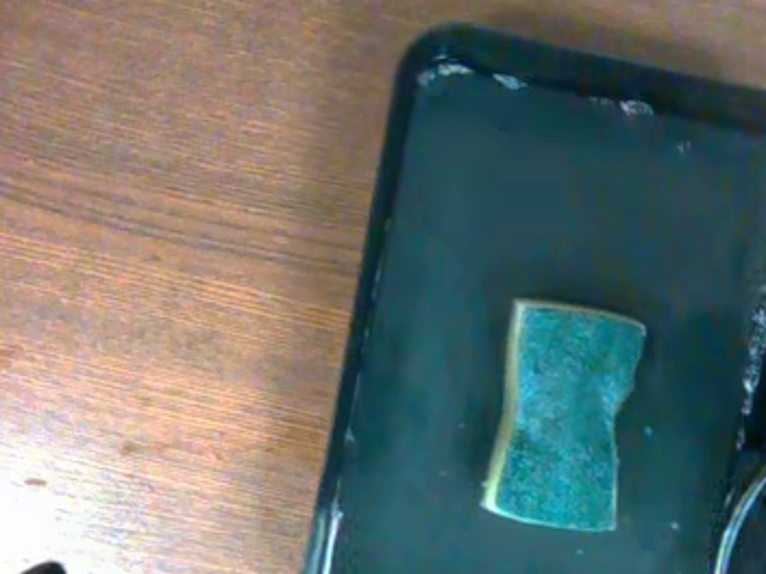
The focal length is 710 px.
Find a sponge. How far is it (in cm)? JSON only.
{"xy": [571, 344], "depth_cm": 29.4}
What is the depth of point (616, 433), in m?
0.321
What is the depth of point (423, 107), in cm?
31.4
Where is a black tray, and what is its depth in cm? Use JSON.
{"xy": [606, 183], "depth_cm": 31.7}
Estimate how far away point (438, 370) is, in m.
0.317
